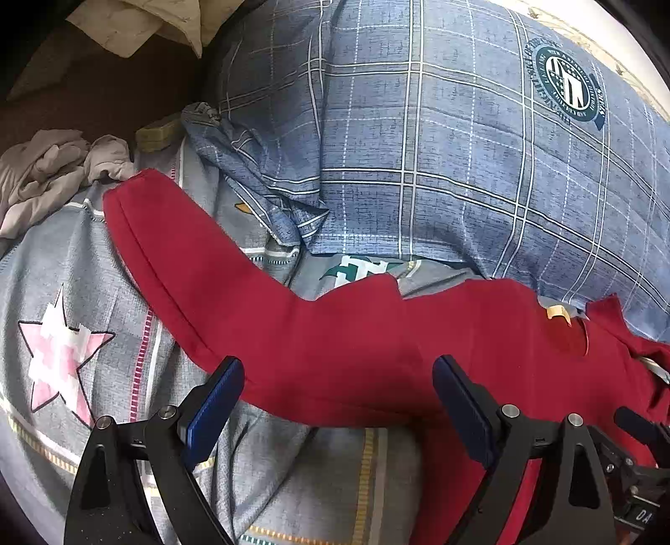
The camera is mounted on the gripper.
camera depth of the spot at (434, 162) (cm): 28.5
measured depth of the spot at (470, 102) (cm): 24.2
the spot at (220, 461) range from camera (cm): 14.4
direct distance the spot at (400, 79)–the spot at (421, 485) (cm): 42.8
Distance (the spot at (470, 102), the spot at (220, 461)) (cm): 45.4
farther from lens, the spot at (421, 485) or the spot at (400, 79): spot at (400, 79)
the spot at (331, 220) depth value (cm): 35.6
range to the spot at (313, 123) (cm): 28.1
